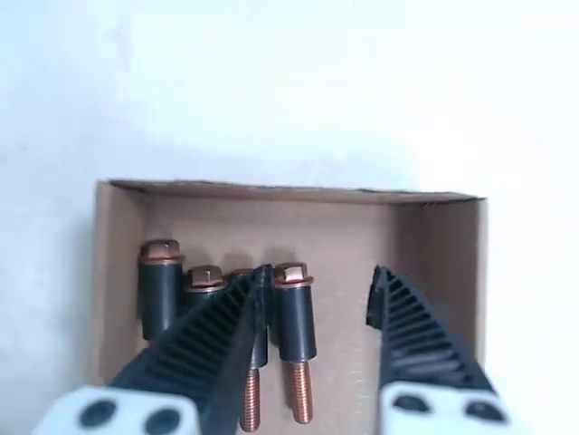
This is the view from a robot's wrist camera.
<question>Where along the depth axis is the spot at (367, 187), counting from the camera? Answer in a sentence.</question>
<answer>Its depth is about 20.8 cm.</answer>
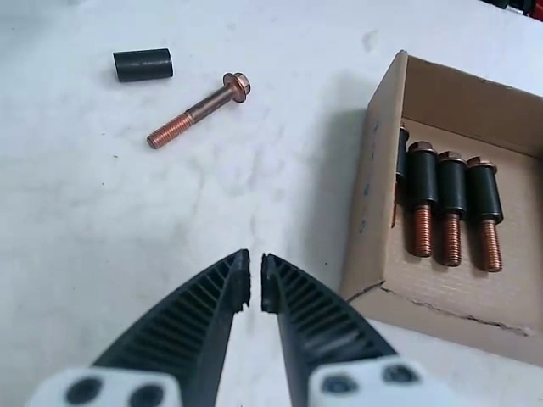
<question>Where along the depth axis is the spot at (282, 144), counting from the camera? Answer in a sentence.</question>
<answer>Its depth is about 25.9 cm.</answer>
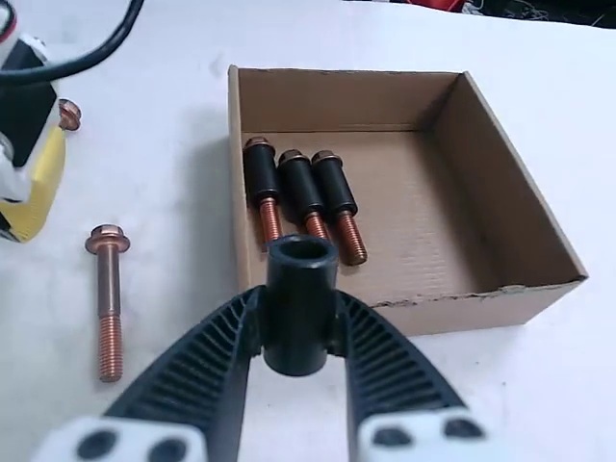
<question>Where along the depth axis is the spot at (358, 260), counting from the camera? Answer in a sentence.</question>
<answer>Its depth is about 23.4 cm.</answer>
